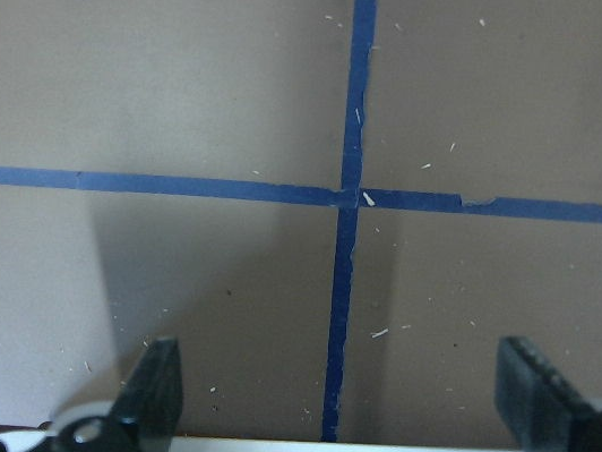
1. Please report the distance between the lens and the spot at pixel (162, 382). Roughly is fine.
approx. 13 centimetres
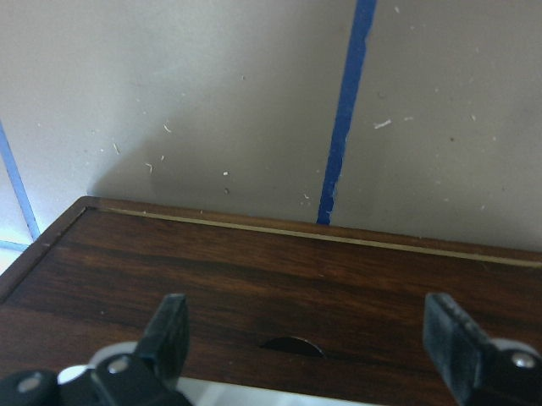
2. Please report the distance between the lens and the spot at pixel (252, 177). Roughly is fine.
approx. 27 centimetres
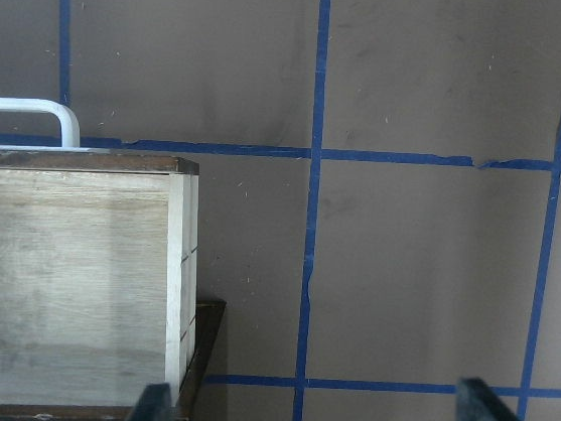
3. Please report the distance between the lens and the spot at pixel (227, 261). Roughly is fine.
approx. 47 centimetres
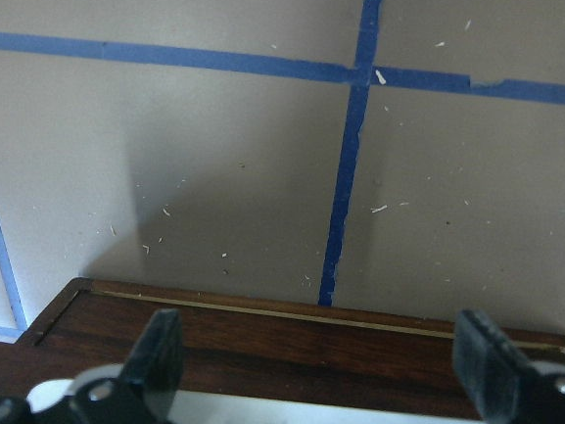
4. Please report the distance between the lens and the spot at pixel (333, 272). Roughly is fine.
approx. 30 centimetres
